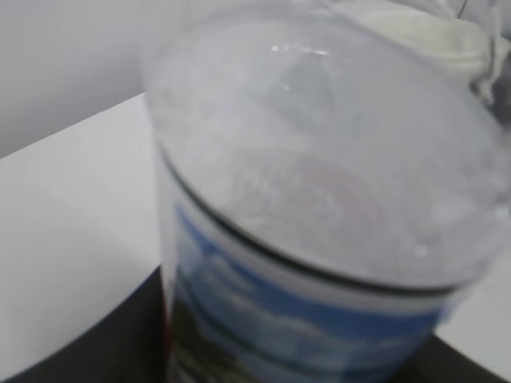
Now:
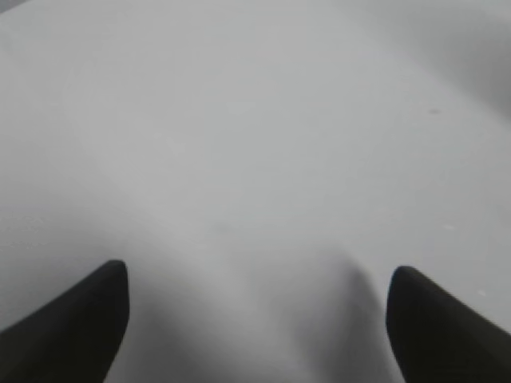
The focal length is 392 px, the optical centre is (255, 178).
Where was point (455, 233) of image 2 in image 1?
out of view
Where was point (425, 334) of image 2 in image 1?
on the gripper
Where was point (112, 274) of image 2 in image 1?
on the gripper
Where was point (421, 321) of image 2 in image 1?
on the gripper
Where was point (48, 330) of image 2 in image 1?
on the gripper
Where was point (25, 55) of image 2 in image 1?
out of view
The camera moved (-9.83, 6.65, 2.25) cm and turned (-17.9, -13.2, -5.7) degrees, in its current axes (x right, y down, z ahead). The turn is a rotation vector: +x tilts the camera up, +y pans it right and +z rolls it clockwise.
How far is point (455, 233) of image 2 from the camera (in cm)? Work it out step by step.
Match in image 1: out of view, so can't triangulate
Depth by eye ≈ 14.9 cm
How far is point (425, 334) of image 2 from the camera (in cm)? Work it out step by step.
Match in image 1: it moves with the camera, so can't triangulate
Depth by eye ≈ 9.8 cm
